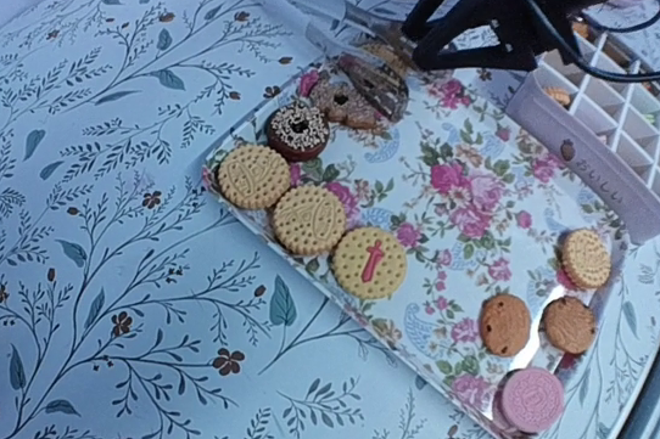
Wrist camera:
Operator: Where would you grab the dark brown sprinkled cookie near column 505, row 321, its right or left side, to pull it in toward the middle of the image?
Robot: left
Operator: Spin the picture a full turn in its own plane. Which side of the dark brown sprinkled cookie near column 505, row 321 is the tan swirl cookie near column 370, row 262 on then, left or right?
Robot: left
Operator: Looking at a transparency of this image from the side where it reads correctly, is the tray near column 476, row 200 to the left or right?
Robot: right
